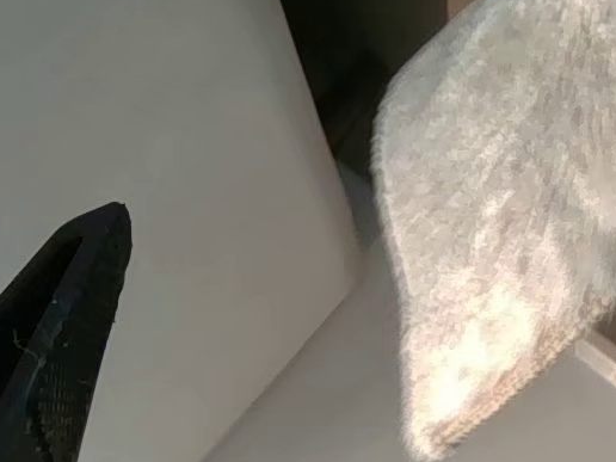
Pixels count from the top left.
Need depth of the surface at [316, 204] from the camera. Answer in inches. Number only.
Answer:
22.4
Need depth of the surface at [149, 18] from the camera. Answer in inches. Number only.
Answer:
12.8
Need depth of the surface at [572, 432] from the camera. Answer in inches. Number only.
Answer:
27.4
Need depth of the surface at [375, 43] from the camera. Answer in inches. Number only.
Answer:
28.6
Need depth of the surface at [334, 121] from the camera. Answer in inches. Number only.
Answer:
29.1
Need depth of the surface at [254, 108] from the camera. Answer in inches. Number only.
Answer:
16.7
